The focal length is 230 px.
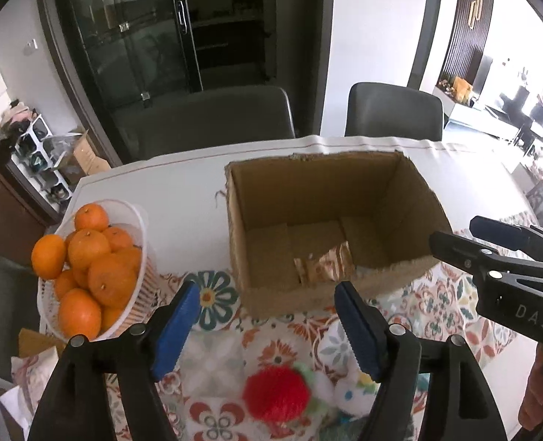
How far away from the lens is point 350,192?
31.7 centimetres

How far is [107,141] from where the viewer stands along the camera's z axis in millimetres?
1270

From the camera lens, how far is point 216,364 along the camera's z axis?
26.2cm

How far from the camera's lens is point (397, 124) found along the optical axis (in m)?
0.544

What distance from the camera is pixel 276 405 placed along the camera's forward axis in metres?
0.184

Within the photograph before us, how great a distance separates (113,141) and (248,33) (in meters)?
1.215

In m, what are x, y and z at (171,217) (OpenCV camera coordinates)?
(-0.185, -0.006, 0.395)

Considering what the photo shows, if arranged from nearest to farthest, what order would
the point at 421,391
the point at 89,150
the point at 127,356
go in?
1. the point at 127,356
2. the point at 421,391
3. the point at 89,150

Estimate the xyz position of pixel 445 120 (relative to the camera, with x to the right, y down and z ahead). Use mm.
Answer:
(1973, -1143, 1832)

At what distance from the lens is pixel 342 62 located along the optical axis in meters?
1.033

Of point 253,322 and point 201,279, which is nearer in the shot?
point 253,322

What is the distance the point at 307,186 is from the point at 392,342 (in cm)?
24.4

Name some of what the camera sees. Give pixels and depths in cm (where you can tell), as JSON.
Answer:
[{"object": "red fuzzy plush", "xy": [275, 394], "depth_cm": 19.1}, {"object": "open cardboard box", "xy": [362, 288]}]

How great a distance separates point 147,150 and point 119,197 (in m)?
0.135

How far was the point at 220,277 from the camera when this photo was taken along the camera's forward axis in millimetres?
333

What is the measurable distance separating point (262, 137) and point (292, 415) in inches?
20.60

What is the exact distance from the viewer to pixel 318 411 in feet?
0.670

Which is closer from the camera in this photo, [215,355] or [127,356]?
[127,356]
